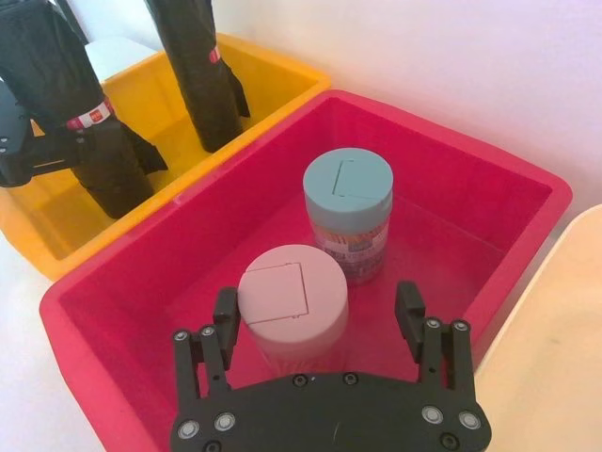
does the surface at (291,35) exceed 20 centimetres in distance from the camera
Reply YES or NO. YES
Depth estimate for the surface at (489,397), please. 19.1 centimetres
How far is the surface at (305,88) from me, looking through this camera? 28.6 centimetres
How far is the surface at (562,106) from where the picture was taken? 20.3 centimetres
